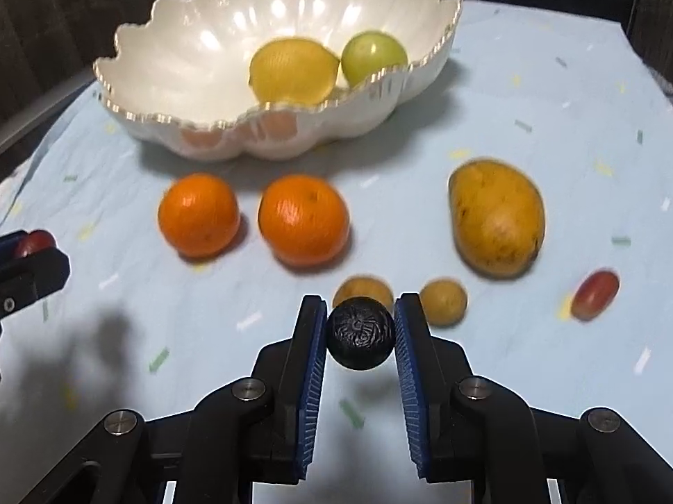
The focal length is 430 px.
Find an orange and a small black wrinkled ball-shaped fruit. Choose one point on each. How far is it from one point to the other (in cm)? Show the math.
Orange: at (304, 216), depth ≈ 19.9 cm
Small black wrinkled ball-shaped fruit: at (358, 325), depth ≈ 11.4 cm
Offset in the image plane ≈ 3.6 cm
Depth offset = 19.9 − 11.4 = 8.5 cm
Straight-line distance = √(offset in the image plane² + depth offset²) = √(3.6² + 8.5²) = 9.2 cm
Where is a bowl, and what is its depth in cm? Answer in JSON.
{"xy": [177, 87], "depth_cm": 33.2}
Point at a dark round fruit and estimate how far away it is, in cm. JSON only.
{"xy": [34, 241], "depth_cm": 14.0}
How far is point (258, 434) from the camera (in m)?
0.066
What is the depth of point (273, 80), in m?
0.268
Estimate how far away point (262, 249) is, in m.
0.229
